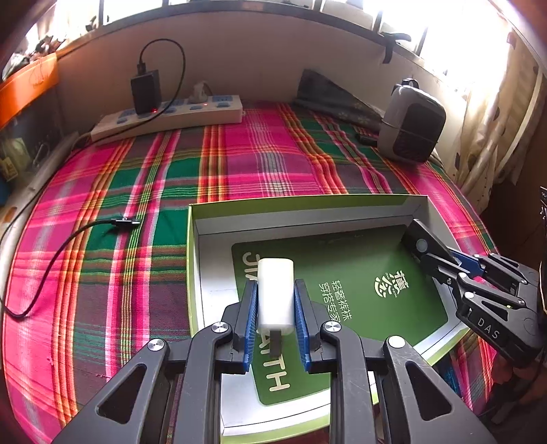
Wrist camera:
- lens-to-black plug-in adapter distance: 22.0 centimeters
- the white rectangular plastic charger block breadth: 1.8 centimeters
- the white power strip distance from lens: 25.2 centimeters
